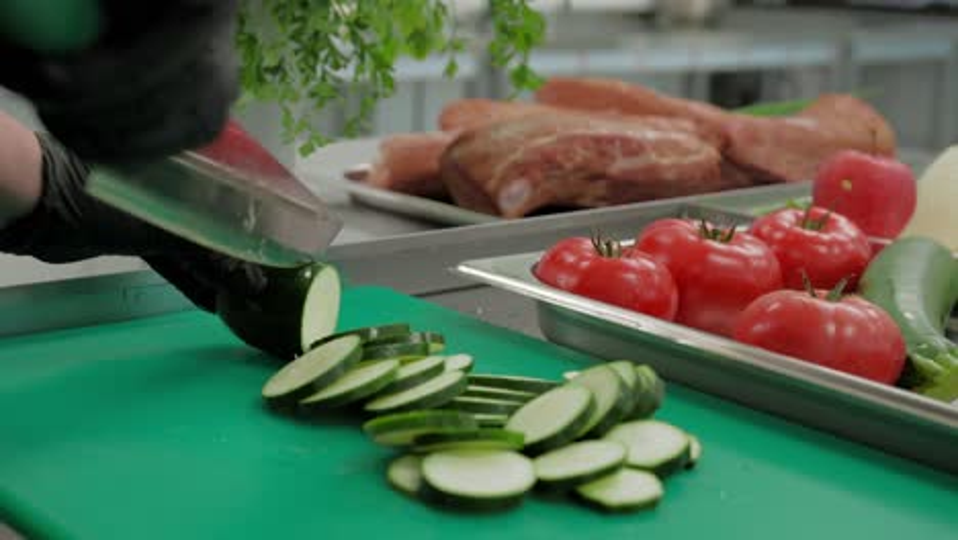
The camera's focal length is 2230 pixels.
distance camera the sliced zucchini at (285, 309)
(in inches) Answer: 46.5 in
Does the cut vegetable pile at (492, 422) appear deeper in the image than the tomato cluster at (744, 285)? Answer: no
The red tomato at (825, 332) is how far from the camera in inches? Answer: 44.3 in
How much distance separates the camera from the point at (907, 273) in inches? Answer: 49.8 in
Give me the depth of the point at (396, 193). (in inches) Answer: 60.2 in
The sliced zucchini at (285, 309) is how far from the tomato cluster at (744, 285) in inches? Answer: 9.9 in
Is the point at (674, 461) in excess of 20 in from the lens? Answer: yes
